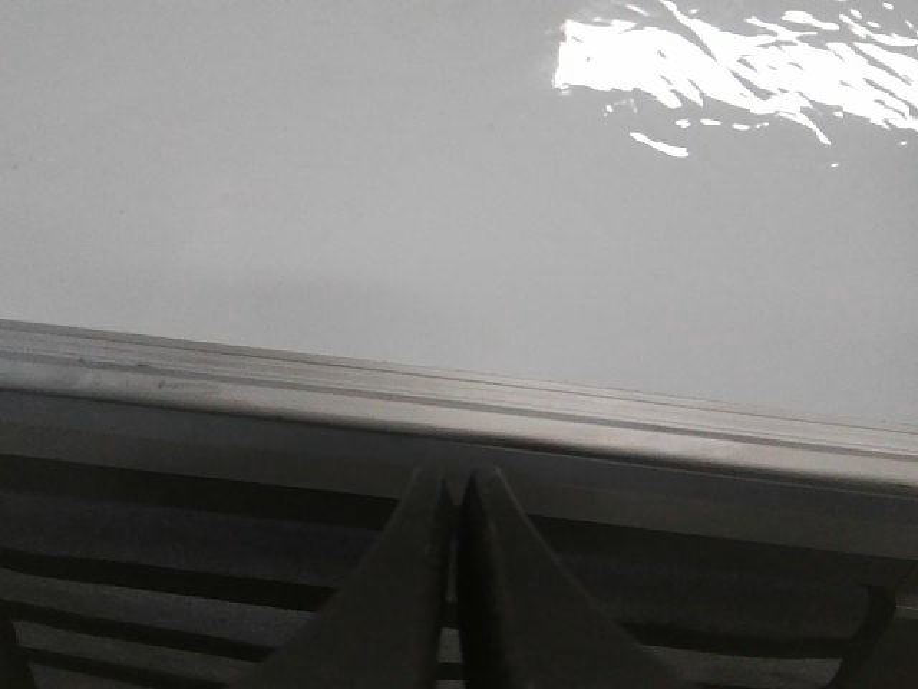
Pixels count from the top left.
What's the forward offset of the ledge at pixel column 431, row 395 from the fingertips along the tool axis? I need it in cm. 9.2 cm
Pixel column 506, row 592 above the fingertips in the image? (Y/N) N
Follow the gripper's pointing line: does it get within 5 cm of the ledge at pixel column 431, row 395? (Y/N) Y
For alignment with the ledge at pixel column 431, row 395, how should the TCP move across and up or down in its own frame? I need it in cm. left by 0.7 cm, down by 2.4 cm
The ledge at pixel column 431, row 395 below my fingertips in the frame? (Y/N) N
